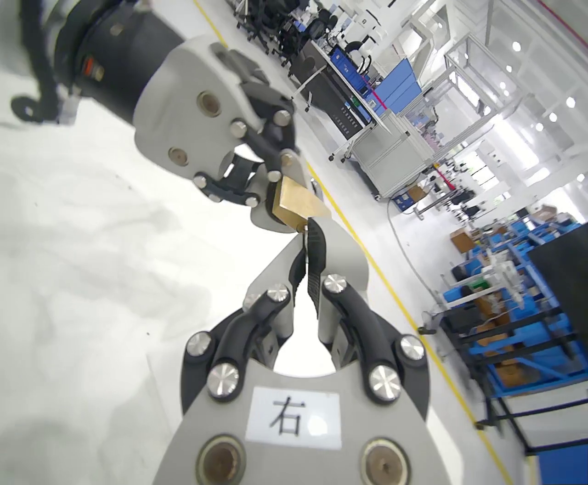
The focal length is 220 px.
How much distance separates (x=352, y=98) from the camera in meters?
2.820

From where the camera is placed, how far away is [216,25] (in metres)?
2.957

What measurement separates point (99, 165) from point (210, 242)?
18.6cm

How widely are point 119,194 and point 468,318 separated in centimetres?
259.8

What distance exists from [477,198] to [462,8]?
500.3cm

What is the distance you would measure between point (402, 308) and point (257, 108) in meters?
2.319

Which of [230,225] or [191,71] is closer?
[191,71]

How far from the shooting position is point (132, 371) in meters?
0.201

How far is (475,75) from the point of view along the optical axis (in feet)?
8.992

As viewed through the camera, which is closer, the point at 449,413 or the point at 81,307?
the point at 81,307

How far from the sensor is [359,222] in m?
2.449

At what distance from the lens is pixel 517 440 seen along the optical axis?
2052 millimetres

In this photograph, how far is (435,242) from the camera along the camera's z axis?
163.90 inches

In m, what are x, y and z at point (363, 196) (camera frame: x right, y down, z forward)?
(0.881, -0.469, 2.962)

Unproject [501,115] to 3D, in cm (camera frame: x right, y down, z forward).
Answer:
(278.1, -158.5, 280.9)

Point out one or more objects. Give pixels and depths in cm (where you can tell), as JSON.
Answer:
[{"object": "key", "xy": [306, 250]}, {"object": "brass padlock", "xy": [297, 207], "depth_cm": 14.3}]

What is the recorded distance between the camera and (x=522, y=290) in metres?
2.318

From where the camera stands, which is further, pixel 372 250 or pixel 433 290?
pixel 433 290
